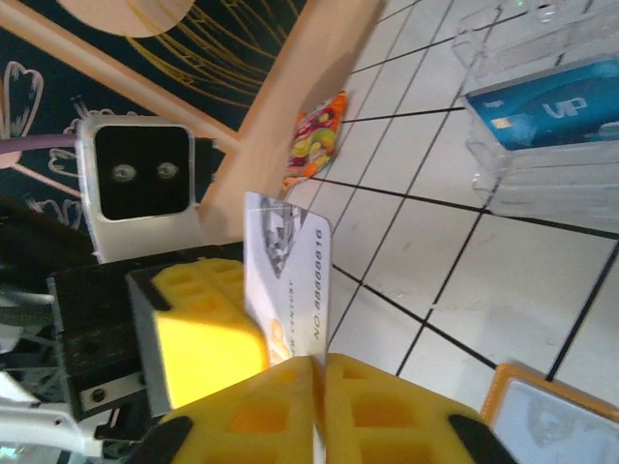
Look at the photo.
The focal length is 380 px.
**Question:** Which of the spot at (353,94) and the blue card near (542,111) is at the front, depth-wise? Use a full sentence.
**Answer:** Of the spot at (353,94) and the blue card near (542,111), the shallower in depth is the blue card near (542,111).

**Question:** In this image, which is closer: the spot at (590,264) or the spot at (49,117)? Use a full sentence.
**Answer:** Of the spot at (590,264) and the spot at (49,117), the camera is closer to the spot at (590,264).

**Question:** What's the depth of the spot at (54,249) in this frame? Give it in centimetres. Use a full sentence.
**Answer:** From the lens, the spot at (54,249) is about 21.6 cm away.

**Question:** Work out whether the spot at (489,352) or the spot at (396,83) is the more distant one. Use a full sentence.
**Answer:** From the camera's viewpoint, the farther of the spot at (489,352) and the spot at (396,83) is the spot at (396,83).

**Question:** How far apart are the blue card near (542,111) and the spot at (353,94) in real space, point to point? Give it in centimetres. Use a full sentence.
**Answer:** The distance from the blue card near (542,111) to the spot at (353,94) is 42.4 cm.

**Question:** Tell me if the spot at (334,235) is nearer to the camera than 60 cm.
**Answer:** yes

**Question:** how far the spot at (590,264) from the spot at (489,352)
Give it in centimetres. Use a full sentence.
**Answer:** The real-world distance between the spot at (590,264) and the spot at (489,352) is approximately 8.0 cm.

